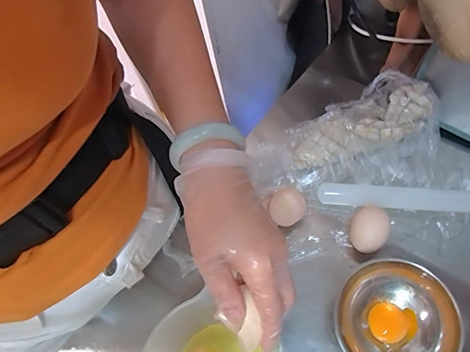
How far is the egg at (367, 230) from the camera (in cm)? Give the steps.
Endpoints: (369, 206), (369, 253)
Real size ≈ 5.4 cm
Size in pixels = 253 - 206 = 47 px
Focal length ≈ 370 px
Depth = focal length × real size / size in pixels = 370 × 5.4 / 47 = 42.5 cm
